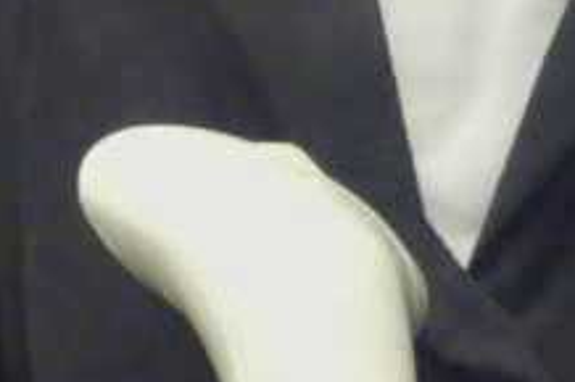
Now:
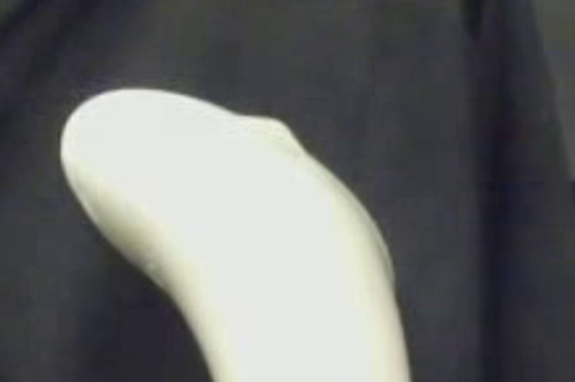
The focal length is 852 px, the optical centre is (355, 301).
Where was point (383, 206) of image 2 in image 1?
out of view
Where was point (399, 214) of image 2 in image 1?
out of view
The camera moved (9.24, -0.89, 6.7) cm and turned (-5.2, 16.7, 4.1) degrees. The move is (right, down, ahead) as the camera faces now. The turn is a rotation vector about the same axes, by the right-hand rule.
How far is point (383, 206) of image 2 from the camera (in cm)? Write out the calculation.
Same point in image 1: out of view, so can't triangulate
Estimated depth ≈ 27.4 cm
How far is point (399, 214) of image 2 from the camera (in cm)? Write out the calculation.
Same point in image 1: out of view, so can't triangulate
Estimated depth ≈ 27.7 cm
